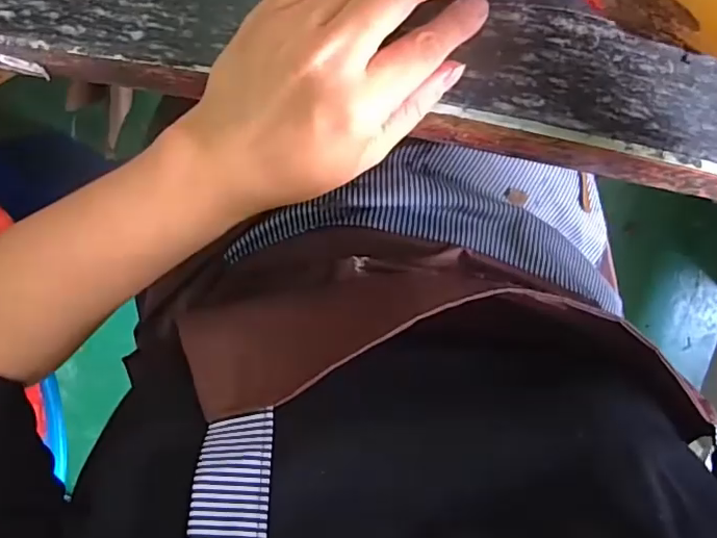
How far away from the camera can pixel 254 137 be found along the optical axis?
0.251 m

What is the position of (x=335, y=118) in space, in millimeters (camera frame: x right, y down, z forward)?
(-9, -56, 236)

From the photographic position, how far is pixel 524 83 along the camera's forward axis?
0.282 meters

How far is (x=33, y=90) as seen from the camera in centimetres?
102.6

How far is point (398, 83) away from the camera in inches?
9.55

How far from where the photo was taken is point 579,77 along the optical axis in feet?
0.926

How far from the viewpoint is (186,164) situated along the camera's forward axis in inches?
10.47

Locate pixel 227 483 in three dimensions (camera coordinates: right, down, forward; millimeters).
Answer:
(-43, 72, 202)

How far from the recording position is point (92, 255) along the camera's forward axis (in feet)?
0.860

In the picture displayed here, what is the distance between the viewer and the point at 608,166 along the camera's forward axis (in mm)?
329

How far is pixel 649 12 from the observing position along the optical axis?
0.552 feet
